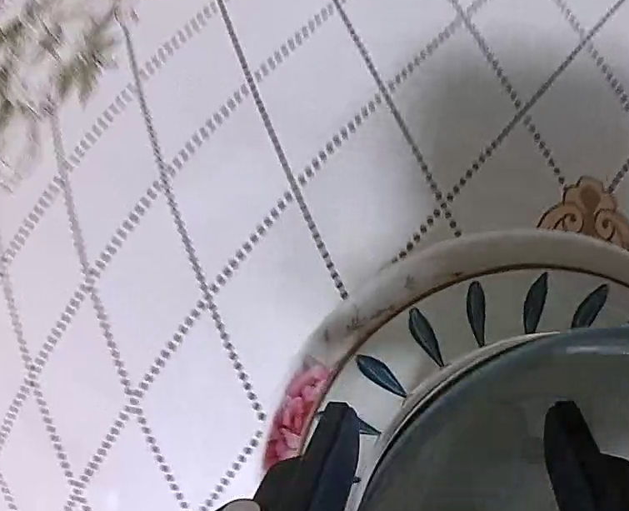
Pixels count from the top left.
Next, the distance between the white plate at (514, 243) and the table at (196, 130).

6.4 in.

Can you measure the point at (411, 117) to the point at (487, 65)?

1.9 in.

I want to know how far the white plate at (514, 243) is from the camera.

6.7 in.

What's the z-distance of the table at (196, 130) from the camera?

9.7 in.

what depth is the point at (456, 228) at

8.6 in.

